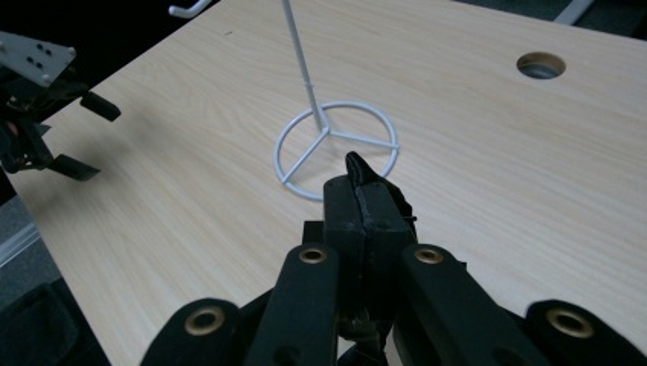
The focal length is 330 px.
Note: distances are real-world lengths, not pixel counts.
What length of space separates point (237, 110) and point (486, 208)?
0.315m

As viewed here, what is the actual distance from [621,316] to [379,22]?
0.434 m

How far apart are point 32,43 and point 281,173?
25.3 centimetres

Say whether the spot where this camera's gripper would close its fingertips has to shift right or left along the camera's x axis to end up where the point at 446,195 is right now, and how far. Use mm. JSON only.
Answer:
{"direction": "right", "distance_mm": 105}

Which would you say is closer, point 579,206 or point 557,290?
point 557,290

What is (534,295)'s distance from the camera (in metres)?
0.246

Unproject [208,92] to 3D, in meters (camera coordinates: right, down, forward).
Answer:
(-0.162, -0.128, 0.468)

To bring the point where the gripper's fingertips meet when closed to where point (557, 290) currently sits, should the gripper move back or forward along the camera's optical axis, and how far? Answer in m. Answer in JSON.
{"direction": "forward", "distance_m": 0.132}

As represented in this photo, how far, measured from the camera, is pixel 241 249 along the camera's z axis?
1.035 ft

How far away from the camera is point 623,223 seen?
26.2 centimetres

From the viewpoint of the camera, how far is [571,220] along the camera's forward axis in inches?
10.68

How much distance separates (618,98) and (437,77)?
0.582ft

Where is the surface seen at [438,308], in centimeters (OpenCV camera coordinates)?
(2.0, 2.2, 5.6)

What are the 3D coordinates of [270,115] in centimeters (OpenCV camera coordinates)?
(-6.5, -8.4, 41.5)

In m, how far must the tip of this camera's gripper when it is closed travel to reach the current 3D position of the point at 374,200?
0.021

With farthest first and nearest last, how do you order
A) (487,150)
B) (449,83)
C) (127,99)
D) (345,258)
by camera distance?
(127,99) > (449,83) > (487,150) > (345,258)

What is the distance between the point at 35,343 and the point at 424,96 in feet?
1.575

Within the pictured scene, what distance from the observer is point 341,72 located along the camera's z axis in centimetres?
43.6

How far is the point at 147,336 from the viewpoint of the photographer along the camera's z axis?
28.6 cm

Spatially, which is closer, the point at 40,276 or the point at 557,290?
the point at 557,290

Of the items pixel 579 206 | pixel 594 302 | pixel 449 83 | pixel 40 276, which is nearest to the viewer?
pixel 594 302

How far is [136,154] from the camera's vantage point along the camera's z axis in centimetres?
42.5

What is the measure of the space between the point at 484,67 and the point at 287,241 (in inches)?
11.98

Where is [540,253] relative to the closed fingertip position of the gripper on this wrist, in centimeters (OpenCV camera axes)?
(16.4, 5.0, 14.9)

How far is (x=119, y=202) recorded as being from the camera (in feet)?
1.258

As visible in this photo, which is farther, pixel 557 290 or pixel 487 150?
pixel 487 150

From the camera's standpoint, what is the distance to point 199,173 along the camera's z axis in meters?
0.383
